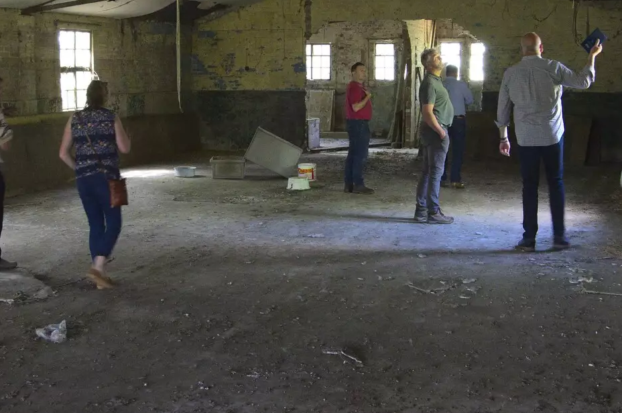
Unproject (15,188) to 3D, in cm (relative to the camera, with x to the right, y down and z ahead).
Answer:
(-400, -24, 1012)

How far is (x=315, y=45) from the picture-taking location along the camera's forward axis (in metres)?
19.4

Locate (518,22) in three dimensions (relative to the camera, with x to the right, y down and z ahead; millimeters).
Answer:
(3728, -3322, 13656)

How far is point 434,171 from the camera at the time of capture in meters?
7.94

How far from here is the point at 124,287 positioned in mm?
5684

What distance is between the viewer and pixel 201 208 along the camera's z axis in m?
8.91

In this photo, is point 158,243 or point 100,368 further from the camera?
point 158,243

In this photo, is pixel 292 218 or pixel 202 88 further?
pixel 202 88

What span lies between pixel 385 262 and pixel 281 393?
2.66 metres

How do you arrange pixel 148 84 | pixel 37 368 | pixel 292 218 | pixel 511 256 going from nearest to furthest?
pixel 37 368
pixel 511 256
pixel 292 218
pixel 148 84

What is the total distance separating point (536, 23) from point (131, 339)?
11090 mm

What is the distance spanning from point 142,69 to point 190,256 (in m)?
8.40

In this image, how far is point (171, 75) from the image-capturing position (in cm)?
1508

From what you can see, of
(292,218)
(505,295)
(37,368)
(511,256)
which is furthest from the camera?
(292,218)

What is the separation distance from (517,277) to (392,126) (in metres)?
10.7

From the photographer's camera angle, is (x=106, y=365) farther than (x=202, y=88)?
No

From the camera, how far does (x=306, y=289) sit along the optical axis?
5.62 metres

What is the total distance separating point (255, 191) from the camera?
10101 millimetres

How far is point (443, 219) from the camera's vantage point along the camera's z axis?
801cm

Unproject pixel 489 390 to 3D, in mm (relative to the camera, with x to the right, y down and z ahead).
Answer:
(890, 918, 3912)

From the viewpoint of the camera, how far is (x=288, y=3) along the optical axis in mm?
14796

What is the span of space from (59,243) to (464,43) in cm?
1279

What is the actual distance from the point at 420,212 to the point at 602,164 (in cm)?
622
